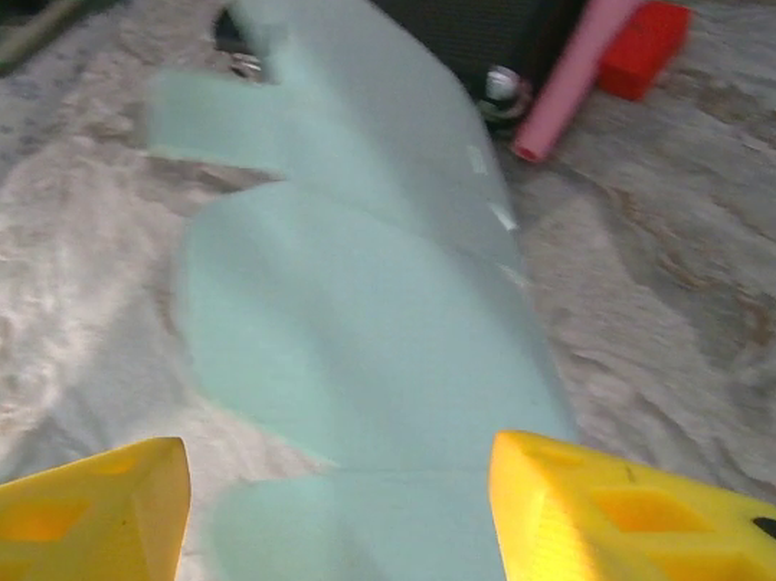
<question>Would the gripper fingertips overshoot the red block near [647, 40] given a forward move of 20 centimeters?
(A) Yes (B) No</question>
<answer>(B) No</answer>
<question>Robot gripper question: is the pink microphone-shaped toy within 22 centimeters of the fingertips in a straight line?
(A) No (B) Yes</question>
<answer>(A) No</answer>
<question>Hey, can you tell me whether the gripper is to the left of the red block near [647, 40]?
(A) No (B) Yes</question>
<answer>(B) Yes</answer>
